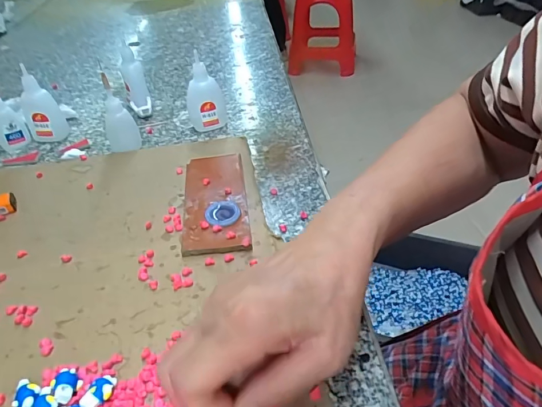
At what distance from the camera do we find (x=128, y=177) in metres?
0.417

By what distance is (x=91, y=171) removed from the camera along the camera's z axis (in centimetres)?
42.8

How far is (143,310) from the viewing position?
0.946 ft

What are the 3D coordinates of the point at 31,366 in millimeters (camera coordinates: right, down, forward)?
(-157, 107, 260)

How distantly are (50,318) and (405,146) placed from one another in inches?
11.51

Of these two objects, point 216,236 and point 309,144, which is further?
point 309,144

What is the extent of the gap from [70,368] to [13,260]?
0.135 metres

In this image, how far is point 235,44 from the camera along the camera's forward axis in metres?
0.729

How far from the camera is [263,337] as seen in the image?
0.615 ft

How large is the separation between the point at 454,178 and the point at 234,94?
35.6 cm

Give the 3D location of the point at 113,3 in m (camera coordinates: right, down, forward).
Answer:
(-0.417, -0.530, 1.050)

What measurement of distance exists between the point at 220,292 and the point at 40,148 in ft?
1.283

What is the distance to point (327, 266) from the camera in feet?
0.712

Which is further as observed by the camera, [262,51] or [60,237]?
[262,51]

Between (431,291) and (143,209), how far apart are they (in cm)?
94.7

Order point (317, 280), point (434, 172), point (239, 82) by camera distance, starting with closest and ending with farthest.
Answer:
point (317, 280) → point (434, 172) → point (239, 82)

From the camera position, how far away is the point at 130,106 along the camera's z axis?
53.7 centimetres

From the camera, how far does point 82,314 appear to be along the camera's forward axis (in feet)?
0.951

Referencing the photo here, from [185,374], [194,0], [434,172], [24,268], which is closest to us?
[185,374]

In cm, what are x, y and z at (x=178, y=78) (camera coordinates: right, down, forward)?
(-14.8, -19.9, 63.0)

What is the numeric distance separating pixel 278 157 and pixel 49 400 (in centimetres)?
29.7

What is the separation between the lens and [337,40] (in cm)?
249.0

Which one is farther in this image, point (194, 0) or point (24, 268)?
point (194, 0)
